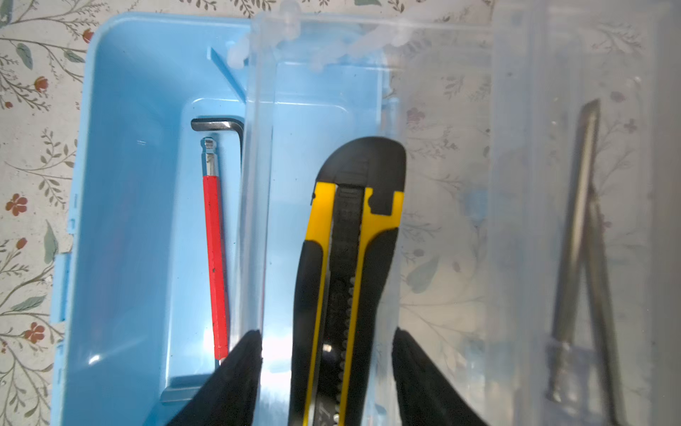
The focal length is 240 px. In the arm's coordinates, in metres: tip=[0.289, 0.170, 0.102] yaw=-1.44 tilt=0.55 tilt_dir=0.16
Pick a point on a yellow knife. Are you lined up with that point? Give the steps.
Yellow knife: at (354, 221)
Going straight down, the gripper lands at: (325, 340)
Error right in the image ≈ 0.012 m
Error up in the image ≈ 0.045 m
Image right, in the arm's axes = (cos(yaw), sin(yaw)) = (cos(-1.44), sin(-1.44)) = (0.130, -0.991)
Image up, in the arm's axes = (-sin(yaw), cos(yaw)) = (0.991, 0.130)
Move = error right × image right + error up × image up = 0.012 × (0.130, -0.991) + 0.045 × (0.991, 0.130) = (0.046, -0.006) m
Target = tip + move = (0.289, 0.170) + (0.046, -0.006) = (0.335, 0.164) m
Distance to move = √(0.046² + (-0.006)²) = 0.046 m
Lined up (within 0.02 m)? 0.046 ≥ 0.02, so no
